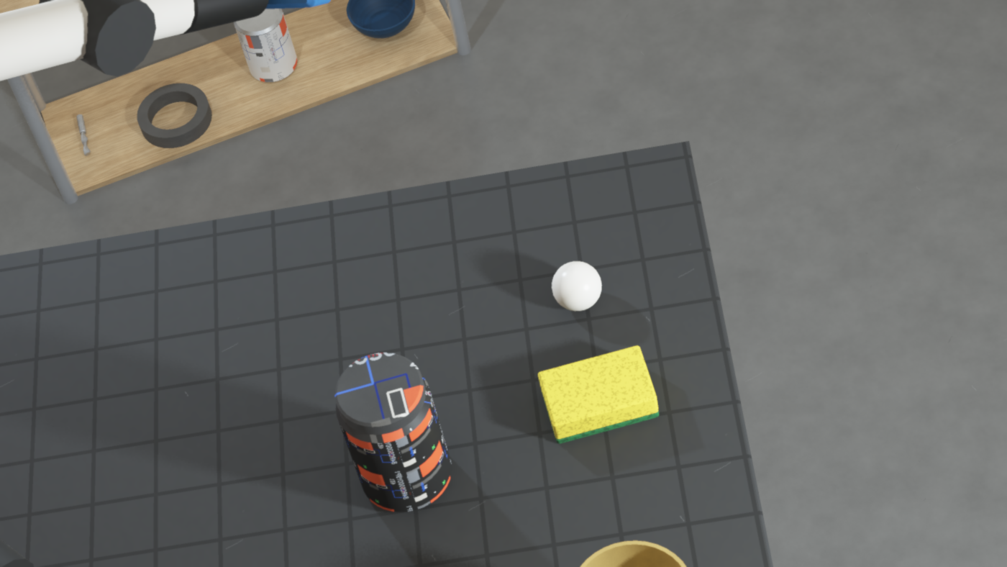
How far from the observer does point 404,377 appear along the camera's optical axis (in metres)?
1.700

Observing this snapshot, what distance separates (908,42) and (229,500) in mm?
1705

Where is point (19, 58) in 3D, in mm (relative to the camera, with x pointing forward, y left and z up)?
(1363, 298, 139)

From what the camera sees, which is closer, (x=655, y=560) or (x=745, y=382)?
(x=655, y=560)

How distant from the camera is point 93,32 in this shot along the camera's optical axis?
55.00 inches

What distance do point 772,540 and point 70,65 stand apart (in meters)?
1.381

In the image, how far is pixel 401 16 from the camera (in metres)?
3.372

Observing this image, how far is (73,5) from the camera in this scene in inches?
55.10

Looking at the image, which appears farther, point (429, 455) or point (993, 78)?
point (993, 78)

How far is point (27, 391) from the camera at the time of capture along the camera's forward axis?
6.252 ft

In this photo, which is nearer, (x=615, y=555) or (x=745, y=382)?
(x=615, y=555)

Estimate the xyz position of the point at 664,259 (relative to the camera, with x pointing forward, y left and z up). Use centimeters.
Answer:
(189.5, -13.8, 2.1)

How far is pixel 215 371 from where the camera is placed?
189.0 cm

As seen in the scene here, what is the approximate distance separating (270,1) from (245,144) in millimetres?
1752

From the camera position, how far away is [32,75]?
3.314 metres

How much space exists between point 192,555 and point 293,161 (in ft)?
4.968

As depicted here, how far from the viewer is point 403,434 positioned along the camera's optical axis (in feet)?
5.548
